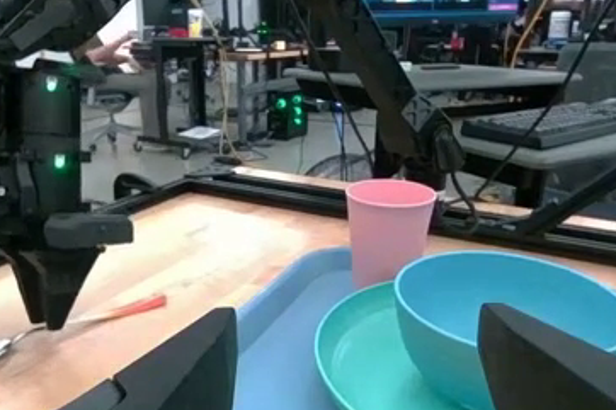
How much do the fingers need to go left or right to get in line with the teal bowl at (x=513, y=324)?
(A) 1 inch left
(B) 1 inch right
(B) 1 inch right
